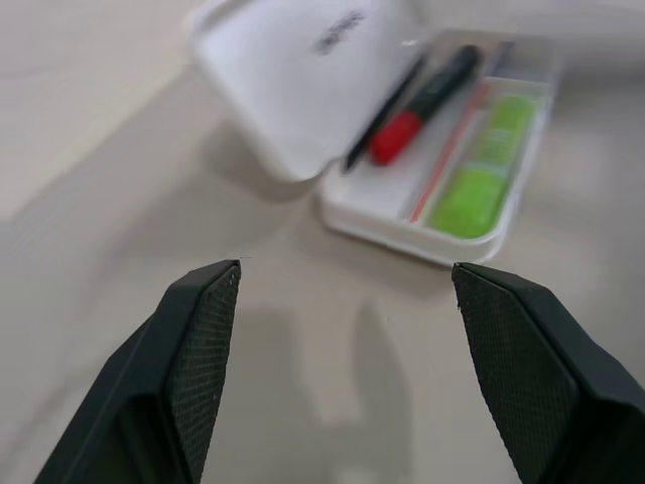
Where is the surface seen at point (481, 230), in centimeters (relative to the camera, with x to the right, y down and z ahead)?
(7.6, -0.6, 18.9)

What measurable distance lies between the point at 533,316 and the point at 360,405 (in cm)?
10.0

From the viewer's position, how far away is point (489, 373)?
83 mm

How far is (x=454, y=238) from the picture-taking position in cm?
18.6

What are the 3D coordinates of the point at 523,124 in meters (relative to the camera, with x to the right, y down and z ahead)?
(0.115, -0.069, 0.226)

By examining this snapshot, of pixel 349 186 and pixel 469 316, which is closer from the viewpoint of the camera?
pixel 469 316

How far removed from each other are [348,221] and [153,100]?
198 mm

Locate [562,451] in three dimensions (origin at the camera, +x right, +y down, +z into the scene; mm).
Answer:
(37, 32, 61)

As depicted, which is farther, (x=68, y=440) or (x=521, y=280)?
(x=521, y=280)

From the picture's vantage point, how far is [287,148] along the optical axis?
0.644ft

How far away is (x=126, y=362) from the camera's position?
6.1cm

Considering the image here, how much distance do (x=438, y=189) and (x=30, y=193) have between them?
0.259 m

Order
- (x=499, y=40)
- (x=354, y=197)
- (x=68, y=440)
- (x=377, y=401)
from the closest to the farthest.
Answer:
(x=68, y=440) < (x=377, y=401) < (x=354, y=197) < (x=499, y=40)

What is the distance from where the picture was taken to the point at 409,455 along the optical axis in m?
0.136

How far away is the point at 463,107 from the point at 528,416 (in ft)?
0.722

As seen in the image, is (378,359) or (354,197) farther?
(354,197)

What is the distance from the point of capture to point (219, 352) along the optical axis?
83 mm

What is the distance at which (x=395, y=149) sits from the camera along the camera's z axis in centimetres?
22.5

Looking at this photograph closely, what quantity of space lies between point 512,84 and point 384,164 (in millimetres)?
108

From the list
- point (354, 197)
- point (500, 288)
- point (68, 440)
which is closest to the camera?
point (68, 440)

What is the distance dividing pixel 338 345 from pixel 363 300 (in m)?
0.024

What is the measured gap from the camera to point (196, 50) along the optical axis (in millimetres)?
166

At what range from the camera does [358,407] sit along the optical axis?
15.1cm
